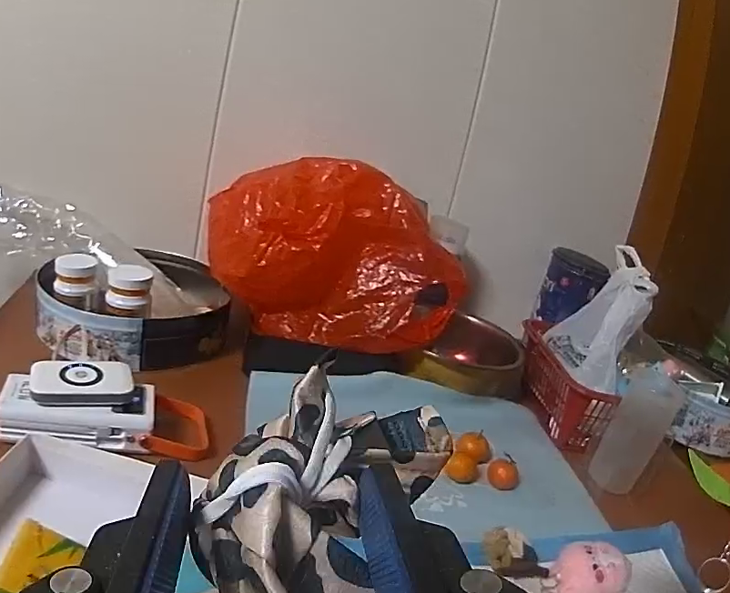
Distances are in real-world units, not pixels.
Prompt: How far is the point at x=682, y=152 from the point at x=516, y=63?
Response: I get 34.7 centimetres.

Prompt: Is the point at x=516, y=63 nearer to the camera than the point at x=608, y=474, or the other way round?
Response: Looks like the point at x=608, y=474.

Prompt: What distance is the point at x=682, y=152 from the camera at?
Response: Its depth is about 88.5 centimetres.

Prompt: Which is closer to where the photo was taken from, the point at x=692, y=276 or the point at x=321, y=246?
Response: I'd say the point at x=321, y=246.

